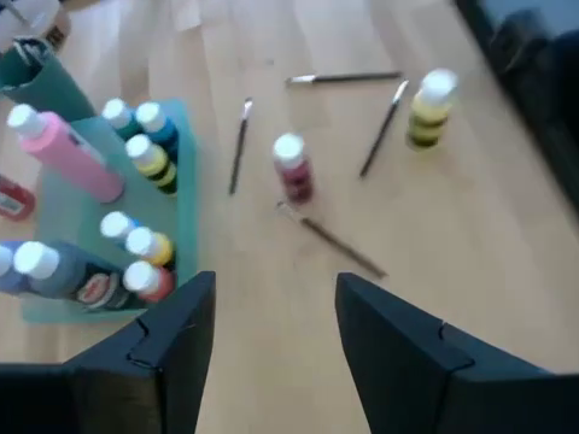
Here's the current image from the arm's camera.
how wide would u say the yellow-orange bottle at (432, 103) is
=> Roughly 3.4 cm.
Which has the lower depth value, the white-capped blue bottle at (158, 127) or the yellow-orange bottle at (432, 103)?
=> The yellow-orange bottle.
